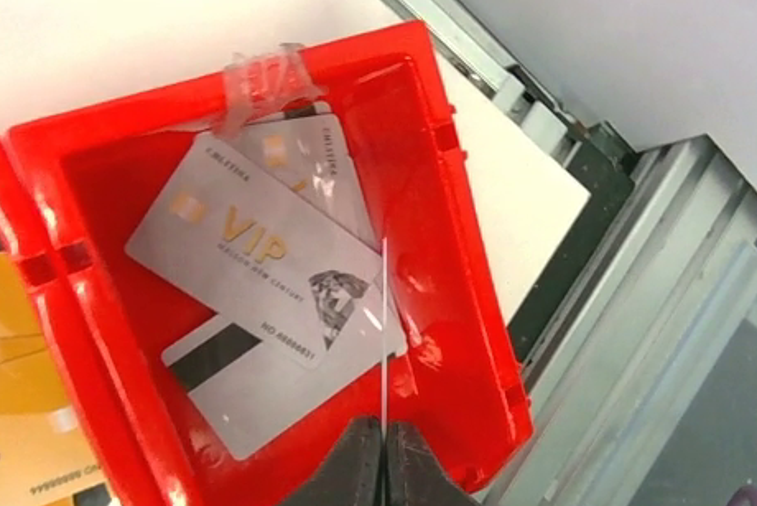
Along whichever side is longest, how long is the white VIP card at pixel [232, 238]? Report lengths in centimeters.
8.7 centimeters end to end.

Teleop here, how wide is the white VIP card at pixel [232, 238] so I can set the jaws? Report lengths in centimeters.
Roughly 5.3 centimeters.

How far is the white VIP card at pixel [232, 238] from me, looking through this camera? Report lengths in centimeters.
It's 26.9 centimeters away.

